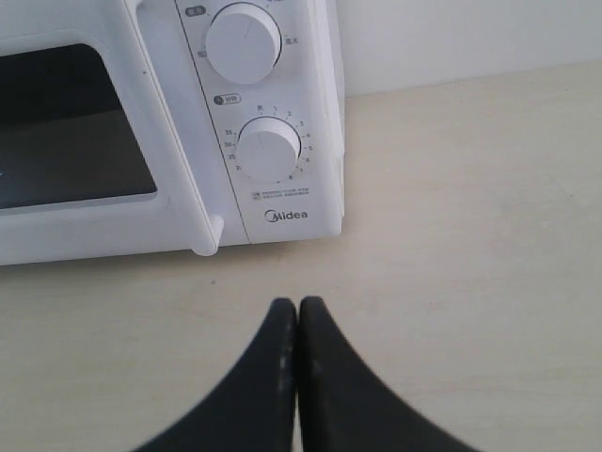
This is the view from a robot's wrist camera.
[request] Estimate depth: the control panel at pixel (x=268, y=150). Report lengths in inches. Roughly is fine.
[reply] 13
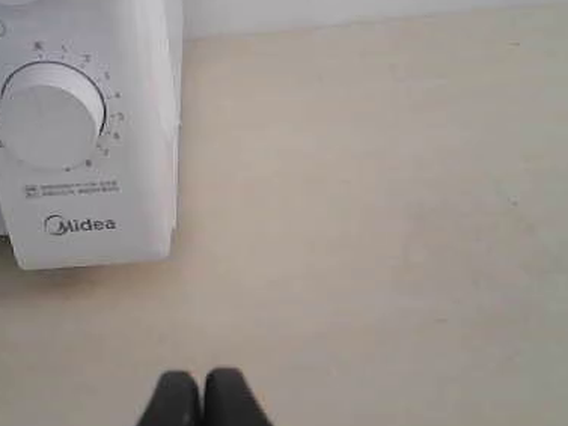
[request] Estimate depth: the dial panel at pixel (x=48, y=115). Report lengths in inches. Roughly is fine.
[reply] 12
